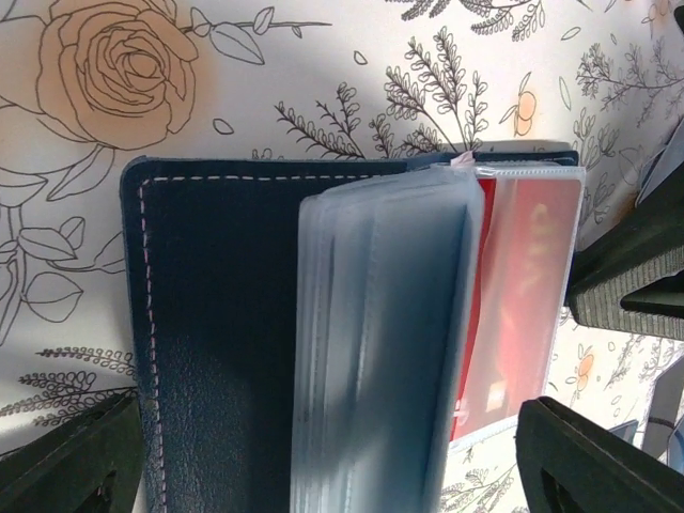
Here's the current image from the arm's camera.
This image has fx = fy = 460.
In the end effector frame, what up/down move lines me up with the dark blue card holder @ 210,208?
up: 1.6 inches

For alignment with the dark blue card holder @ 210,208, would you move the gripper left or right?
left

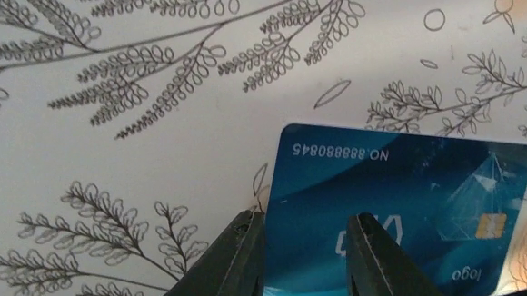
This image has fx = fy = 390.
For alignment with the blue VIP card @ 438,187, would you move the gripper left or right?
right

